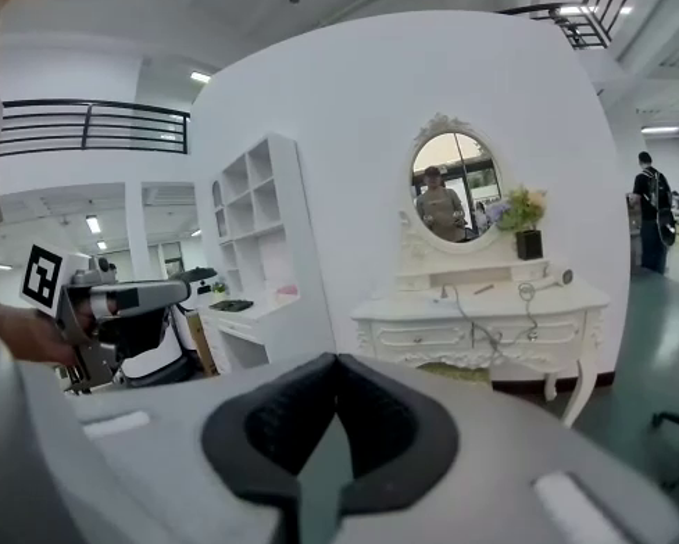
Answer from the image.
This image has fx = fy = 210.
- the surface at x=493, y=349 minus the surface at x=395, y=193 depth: -0.47 m
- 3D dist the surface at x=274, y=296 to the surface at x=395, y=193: 1.11 m
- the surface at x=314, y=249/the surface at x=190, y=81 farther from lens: The surface at x=190, y=81
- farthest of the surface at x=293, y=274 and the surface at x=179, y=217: The surface at x=179, y=217
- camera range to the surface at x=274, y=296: 1.55 m
